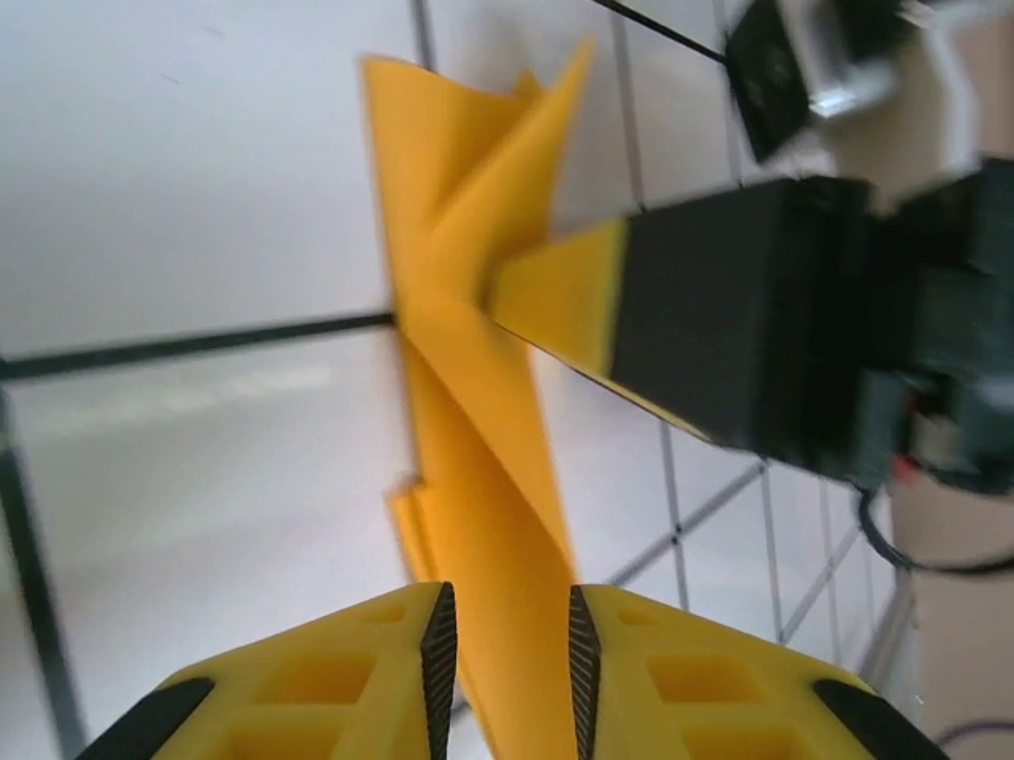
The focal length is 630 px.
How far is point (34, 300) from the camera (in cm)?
9.5
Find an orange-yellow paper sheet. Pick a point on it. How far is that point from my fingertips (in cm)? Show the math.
Where the fingertips would meet: at (513, 611), depth ≈ 9.4 cm
Orange-yellow paper sheet: at (466, 157), depth ≈ 16.3 cm
Forward = object depth - fingertip depth = 16.3 - 9.4 = 6.9 cm
Right of the fingertips ≈ -1.1 cm
Down from the fingertips ≈ -9.3 cm
Total distance = √(forward² + right² + down²) = √(6.9² + (-1.1)² + (-9.3)²) = 11.6 cm
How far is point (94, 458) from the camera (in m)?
0.100
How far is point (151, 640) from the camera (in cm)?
10.6
